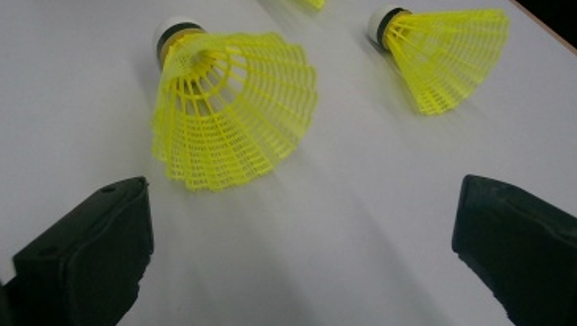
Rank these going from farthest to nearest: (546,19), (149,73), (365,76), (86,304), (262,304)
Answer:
(546,19)
(365,76)
(149,73)
(262,304)
(86,304)

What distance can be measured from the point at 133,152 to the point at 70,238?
0.083 meters

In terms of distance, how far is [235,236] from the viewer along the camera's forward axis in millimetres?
131

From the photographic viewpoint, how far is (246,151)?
5.93 inches

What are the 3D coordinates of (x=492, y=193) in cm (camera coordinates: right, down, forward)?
(4.7, 0.7, 8.1)

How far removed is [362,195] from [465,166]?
0.079 m

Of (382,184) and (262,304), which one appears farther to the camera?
(382,184)

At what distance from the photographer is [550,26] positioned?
1.522m

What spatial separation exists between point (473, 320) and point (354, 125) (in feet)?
0.348

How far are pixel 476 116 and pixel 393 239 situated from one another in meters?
0.133

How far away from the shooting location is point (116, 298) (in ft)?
0.229

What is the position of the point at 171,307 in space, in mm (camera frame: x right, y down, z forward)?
(-38, 47, 110)

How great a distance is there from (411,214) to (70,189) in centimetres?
14.7

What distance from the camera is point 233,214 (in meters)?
0.137

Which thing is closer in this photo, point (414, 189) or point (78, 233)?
point (78, 233)

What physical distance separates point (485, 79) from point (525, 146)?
65 millimetres

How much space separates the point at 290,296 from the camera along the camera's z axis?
0.125 meters

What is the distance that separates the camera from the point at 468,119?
234mm

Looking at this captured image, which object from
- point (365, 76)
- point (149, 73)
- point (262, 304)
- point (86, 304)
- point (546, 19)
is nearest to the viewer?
point (86, 304)

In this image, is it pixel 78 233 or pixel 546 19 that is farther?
pixel 546 19

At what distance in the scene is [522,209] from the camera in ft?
0.241

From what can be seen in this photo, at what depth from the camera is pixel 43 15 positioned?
162 millimetres

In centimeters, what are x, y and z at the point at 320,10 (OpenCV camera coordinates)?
(2.3, -11.1, 25.2)
